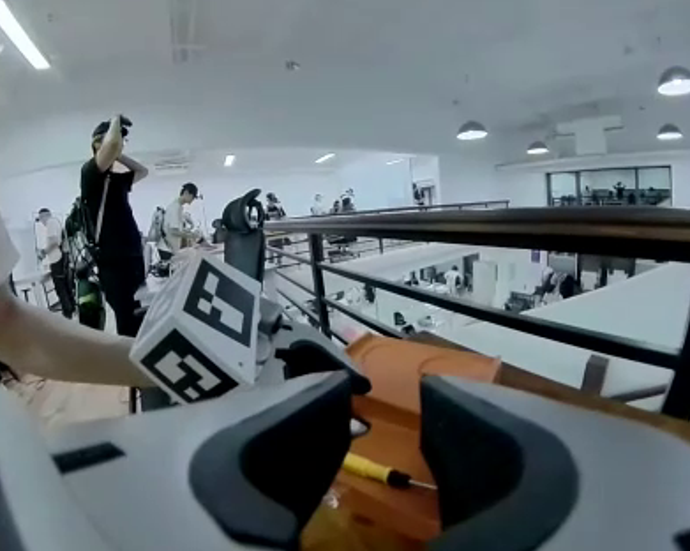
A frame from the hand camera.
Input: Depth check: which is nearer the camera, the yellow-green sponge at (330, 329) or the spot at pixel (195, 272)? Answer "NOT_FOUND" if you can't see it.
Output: NOT_FOUND
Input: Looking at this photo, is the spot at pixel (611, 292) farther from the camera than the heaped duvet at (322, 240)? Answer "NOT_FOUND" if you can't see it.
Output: NOT_FOUND
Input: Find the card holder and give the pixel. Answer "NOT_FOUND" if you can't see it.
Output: NOT_FOUND
Input: Point to a dark metal railing. Answer "NOT_FOUND" if you can't see it.
Output: (632, 232)
